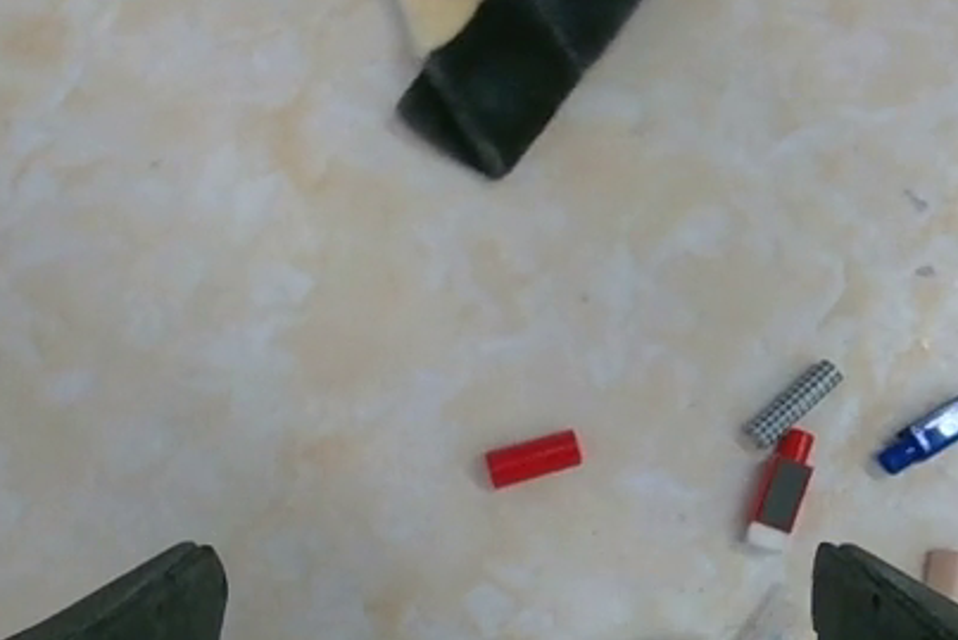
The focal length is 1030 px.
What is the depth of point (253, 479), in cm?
34.4
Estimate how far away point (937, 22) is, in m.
0.362
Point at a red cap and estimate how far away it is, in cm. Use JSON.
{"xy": [531, 457], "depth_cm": 33.4}
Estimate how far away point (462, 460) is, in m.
0.343
